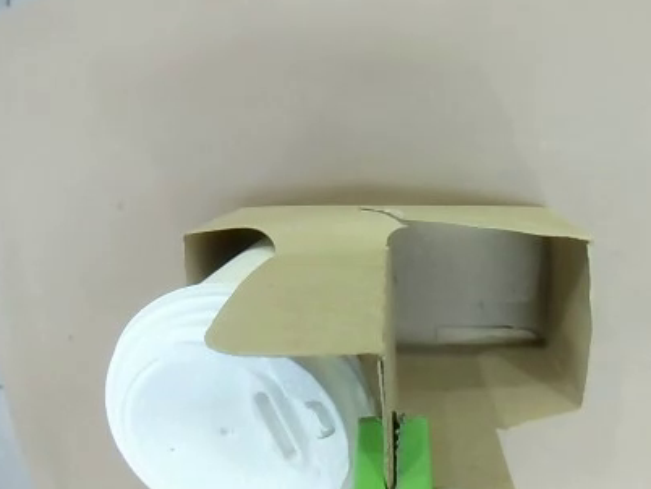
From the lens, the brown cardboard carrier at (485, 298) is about 330 mm away.
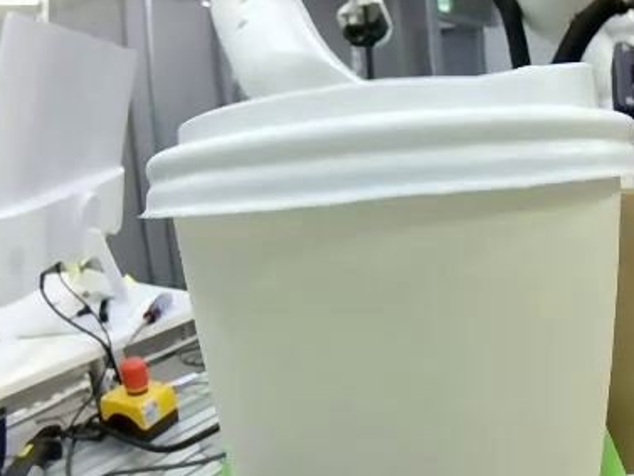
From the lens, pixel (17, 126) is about 712 mm away.
